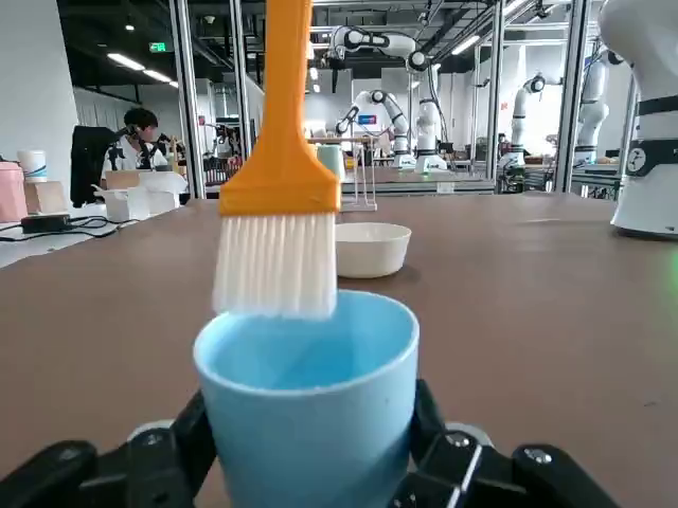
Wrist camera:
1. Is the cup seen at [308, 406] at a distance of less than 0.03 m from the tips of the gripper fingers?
no
